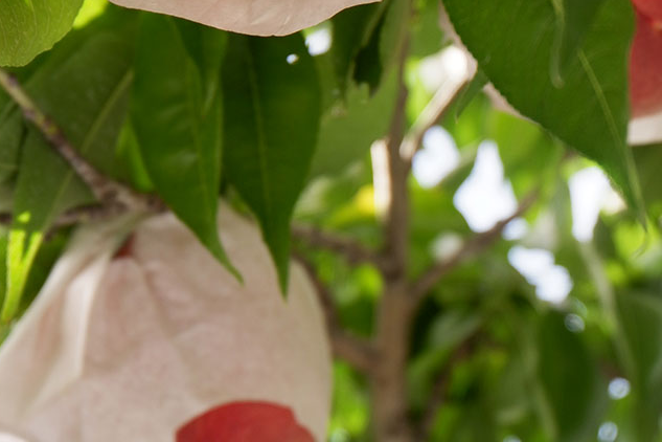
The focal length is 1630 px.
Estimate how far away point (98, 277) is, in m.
0.459
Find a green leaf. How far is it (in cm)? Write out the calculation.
Pixel: (87, 126)
Edge pixels: (2, 314), (118, 9)
Apparent size = sqrt((118 - 2)^2 + (314 - 9)^2) = 326 px
Real size ≈ 9.6 cm
Depth = focal length * real size / apparent size = 1630 * 9.6 / 326 = 48.0 cm
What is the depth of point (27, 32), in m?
0.382
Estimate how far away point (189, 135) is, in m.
0.454
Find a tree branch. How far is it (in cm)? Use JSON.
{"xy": [18, 94], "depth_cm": 45.4}
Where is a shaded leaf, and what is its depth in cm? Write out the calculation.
Pixel: (271, 131)
Edge pixels: (267, 39), (283, 288)
Apparent size = sqrt((283 - 267)^2 + (288 - 39)^2) = 250 px
Real size ≈ 7.1 cm
Depth = focal length * real size / apparent size = 1630 * 7.1 / 250 = 46.3 cm
